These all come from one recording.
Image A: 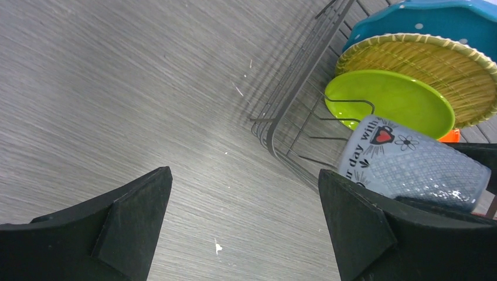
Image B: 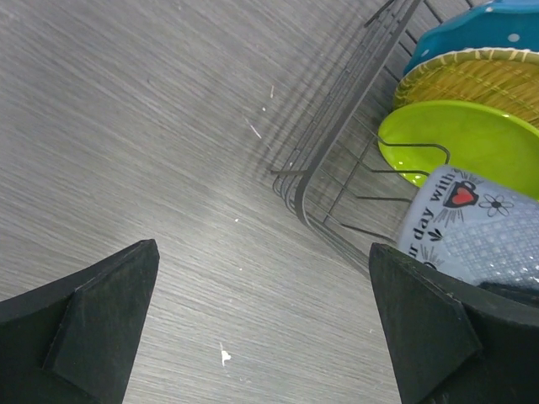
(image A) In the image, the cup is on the right.
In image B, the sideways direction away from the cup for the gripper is left.
